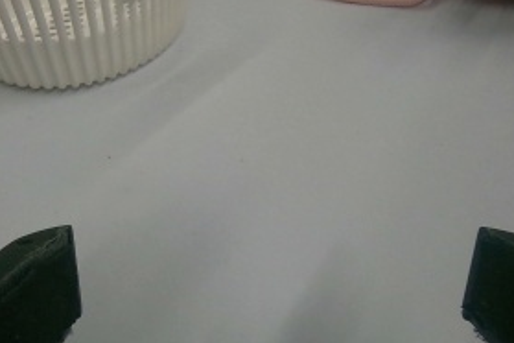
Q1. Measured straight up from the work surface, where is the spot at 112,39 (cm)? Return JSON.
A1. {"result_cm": 2.9}

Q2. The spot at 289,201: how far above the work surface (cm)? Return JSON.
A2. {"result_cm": 0.0}

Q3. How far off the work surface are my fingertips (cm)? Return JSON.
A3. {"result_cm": 5.4}

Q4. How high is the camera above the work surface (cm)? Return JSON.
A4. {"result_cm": 14.7}

